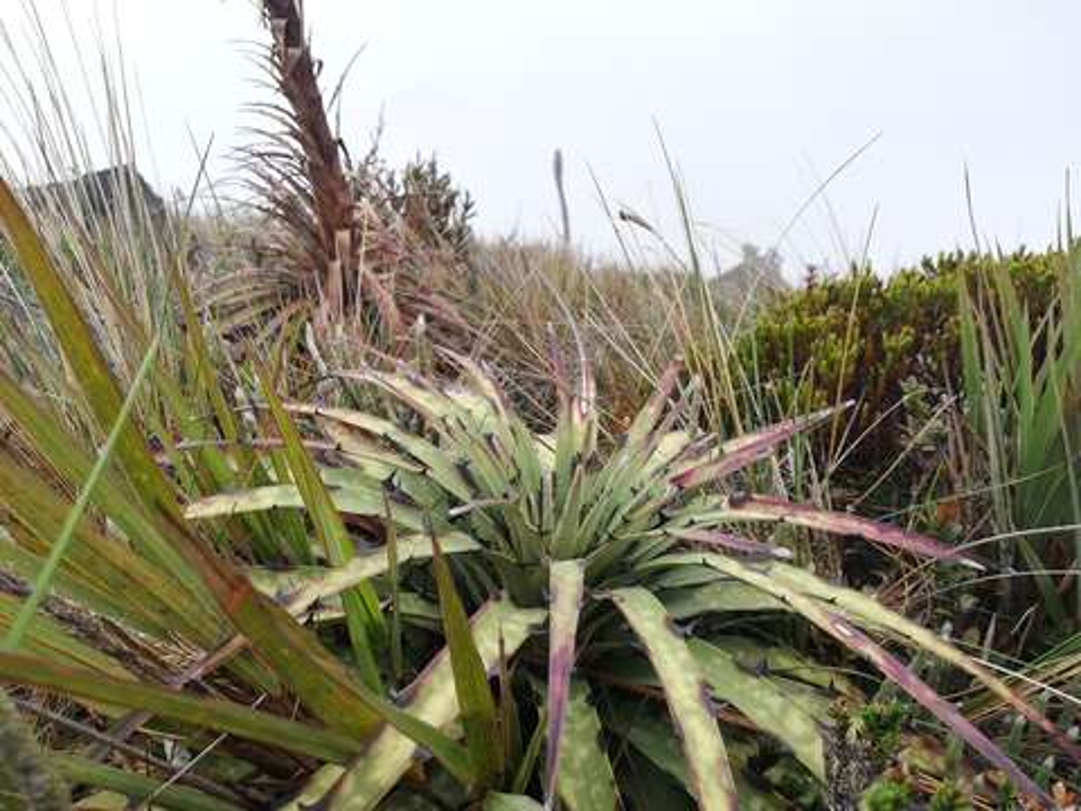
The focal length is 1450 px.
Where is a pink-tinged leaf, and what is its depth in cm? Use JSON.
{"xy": [843, 526], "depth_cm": 135.4}
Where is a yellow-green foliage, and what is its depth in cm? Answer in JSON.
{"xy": [879, 339], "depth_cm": 218.3}
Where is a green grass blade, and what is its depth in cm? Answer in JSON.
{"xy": [332, 541], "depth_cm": 124.5}
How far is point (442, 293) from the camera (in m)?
2.953
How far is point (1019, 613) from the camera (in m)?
1.542
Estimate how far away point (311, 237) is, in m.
2.891
